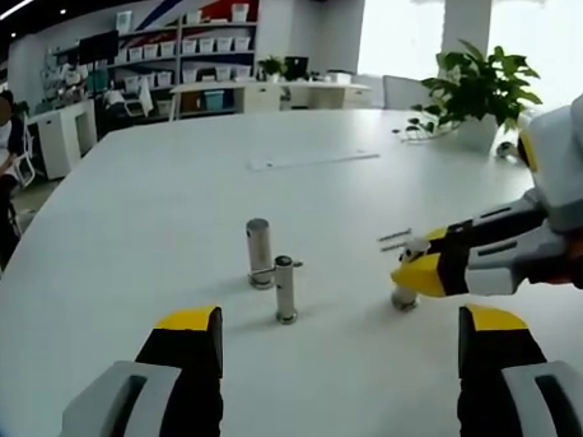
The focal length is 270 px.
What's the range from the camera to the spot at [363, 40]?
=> Its depth is about 3.67 m.
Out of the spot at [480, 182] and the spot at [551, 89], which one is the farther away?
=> That's the spot at [551, 89].
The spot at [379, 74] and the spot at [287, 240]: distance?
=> Approximately 4.10 m.
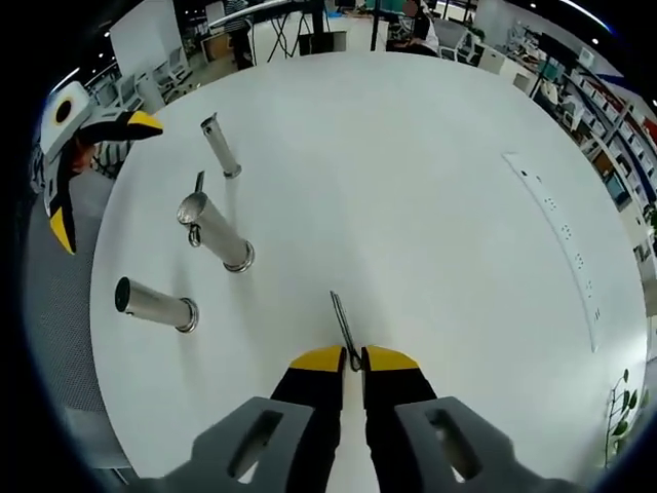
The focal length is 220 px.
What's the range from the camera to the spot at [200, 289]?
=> Its depth is about 0.14 m.
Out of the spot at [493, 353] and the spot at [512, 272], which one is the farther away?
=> That's the spot at [512, 272].
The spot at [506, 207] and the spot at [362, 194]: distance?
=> Approximately 0.15 m.
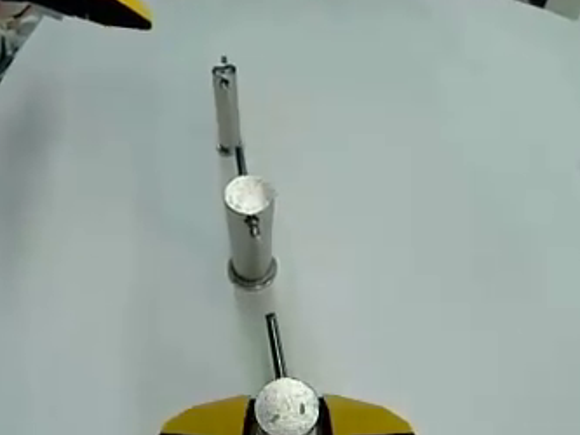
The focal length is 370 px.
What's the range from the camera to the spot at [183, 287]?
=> Its depth is about 0.19 m.
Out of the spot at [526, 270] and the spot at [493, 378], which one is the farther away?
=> That's the spot at [526, 270].
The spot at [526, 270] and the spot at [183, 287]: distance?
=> Approximately 0.21 m.
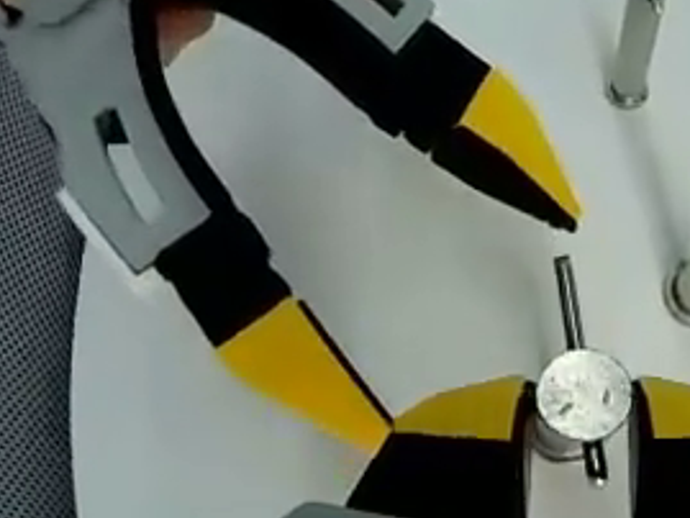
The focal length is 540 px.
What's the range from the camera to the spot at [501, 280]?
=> Its depth is about 0.18 m.
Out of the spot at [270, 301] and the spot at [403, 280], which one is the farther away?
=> That's the spot at [403, 280].
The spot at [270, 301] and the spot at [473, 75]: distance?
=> Approximately 0.08 m.
